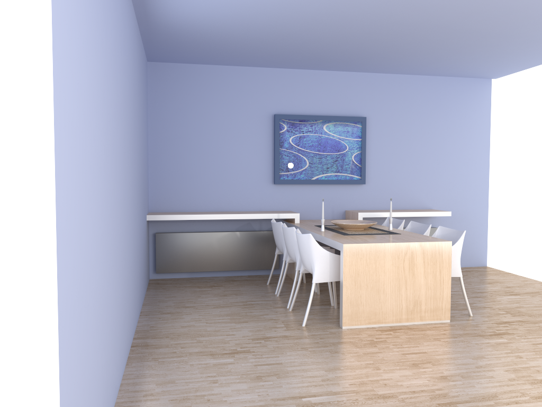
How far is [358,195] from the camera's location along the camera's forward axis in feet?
21.0

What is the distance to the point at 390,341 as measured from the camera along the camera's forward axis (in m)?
3.65

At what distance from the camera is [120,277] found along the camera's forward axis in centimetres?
291

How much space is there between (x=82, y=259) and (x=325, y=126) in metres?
4.81

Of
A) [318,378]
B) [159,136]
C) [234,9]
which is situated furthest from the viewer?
[159,136]

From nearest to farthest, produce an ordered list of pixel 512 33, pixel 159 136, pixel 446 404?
pixel 446 404
pixel 512 33
pixel 159 136

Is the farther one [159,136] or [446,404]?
[159,136]

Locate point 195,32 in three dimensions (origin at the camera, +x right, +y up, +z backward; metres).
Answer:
(-0.74, 1.68, -4.61)

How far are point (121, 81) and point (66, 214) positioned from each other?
1765mm

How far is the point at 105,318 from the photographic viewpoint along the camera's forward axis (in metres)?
2.31

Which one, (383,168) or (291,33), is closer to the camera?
(291,33)

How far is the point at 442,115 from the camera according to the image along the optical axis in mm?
6587

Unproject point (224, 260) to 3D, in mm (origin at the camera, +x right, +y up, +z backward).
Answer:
(-599, -728, -6004)

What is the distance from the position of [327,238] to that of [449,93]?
354 centimetres

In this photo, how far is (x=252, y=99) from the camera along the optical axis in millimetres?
6053

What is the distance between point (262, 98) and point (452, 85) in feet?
8.92

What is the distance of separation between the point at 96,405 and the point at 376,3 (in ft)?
11.5

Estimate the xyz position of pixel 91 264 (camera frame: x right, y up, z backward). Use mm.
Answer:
(-742, -250, -1938)

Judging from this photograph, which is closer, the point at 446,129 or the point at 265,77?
the point at 265,77

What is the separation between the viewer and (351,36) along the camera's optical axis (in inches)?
187

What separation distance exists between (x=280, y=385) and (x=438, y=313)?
189cm

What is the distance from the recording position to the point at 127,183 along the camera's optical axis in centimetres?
339

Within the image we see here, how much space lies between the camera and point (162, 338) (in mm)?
3697
